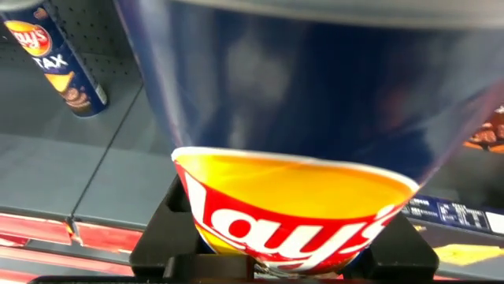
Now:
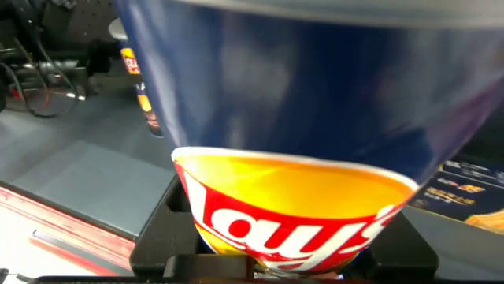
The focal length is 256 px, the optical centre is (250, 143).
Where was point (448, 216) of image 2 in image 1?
hidden
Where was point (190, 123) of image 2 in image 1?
on the gripper
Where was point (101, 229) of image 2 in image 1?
[28, 219]
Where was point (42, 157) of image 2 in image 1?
out of view
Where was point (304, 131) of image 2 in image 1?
on the gripper
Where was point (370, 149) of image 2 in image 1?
on the gripper
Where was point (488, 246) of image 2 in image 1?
hidden
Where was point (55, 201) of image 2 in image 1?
out of view
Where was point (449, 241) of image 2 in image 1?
hidden
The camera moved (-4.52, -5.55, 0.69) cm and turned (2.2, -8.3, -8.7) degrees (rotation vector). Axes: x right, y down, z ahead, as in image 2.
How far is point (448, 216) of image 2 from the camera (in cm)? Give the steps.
Same point in image 1: hidden, so can't triangulate
Depth ≈ 38.4 cm
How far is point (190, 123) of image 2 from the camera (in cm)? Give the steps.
Same point in image 1: it moves with the camera, so can't triangulate
Depth ≈ 4.8 cm
